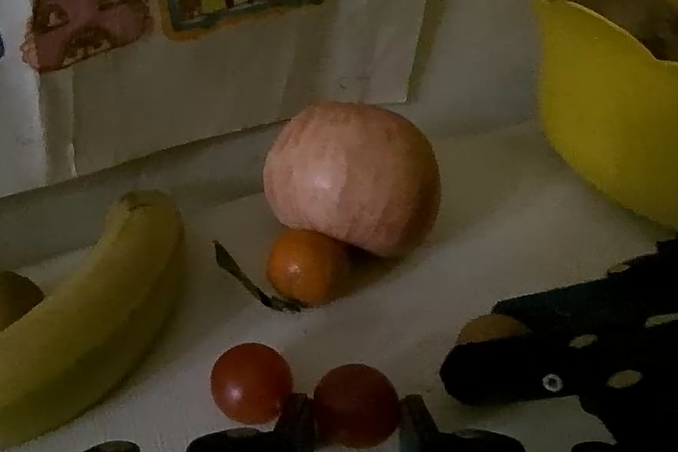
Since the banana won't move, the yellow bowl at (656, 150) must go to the left in the image to meet it.
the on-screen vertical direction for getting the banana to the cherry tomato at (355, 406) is down
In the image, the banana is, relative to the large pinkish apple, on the left.
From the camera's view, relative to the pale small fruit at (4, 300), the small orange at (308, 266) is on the right.
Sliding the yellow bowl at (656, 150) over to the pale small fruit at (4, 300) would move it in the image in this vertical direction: down.
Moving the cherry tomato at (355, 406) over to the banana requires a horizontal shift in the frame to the left.
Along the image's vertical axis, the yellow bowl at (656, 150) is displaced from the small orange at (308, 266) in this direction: up.
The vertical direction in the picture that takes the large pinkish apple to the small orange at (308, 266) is down.
